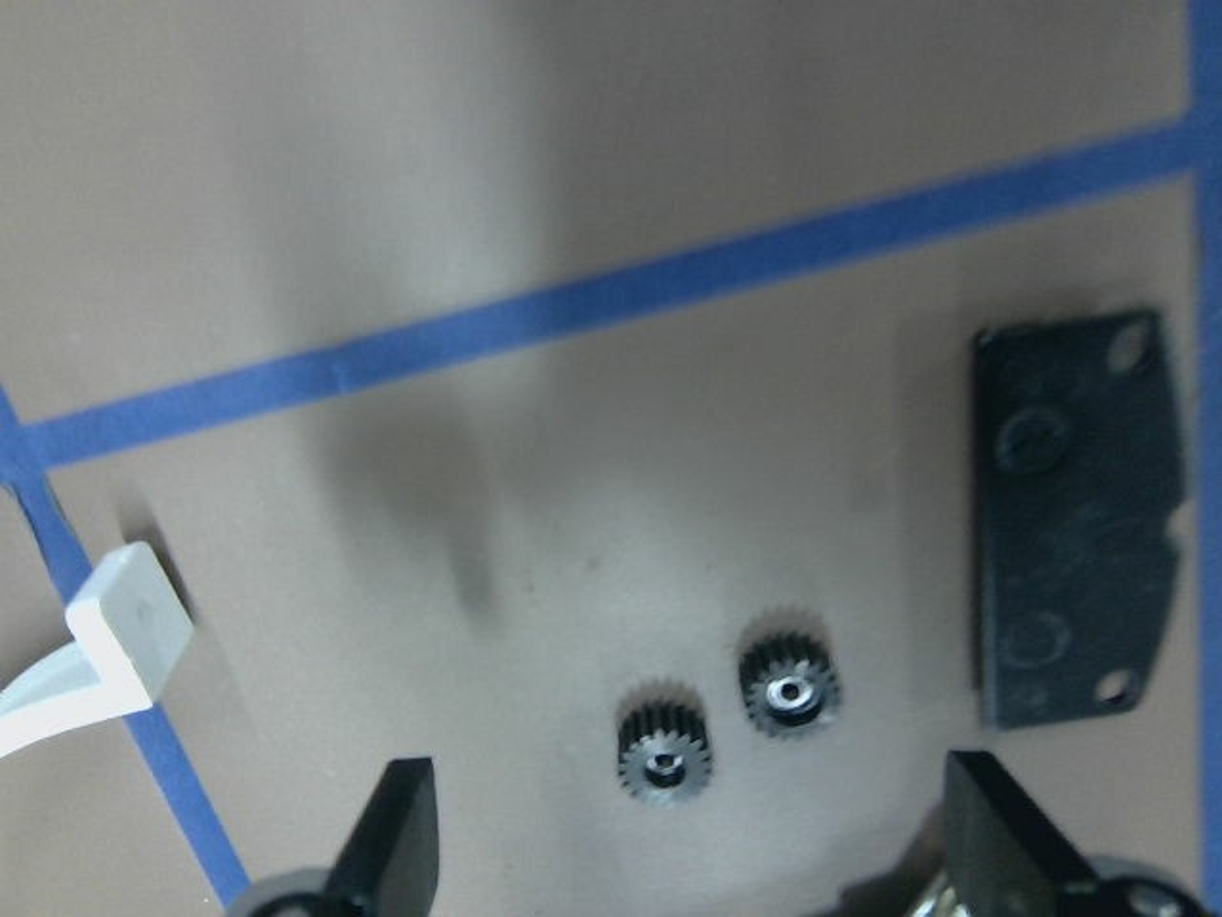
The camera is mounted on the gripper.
I'm about to grab the black gear at pixel [787, 673]. How wide is it?
=> 2.1 cm
Planning a pinch grasp on the bearing gear at pixel [663, 740]: how wide is it?
=> 2.1 cm
Between the bearing gear at pixel [663, 740] and the black gear at pixel [787, 673], what's the distance?
=> 3.5 cm
Find the distance between the bearing gear at pixel [663, 740] and the camera.
=> 20.3 cm
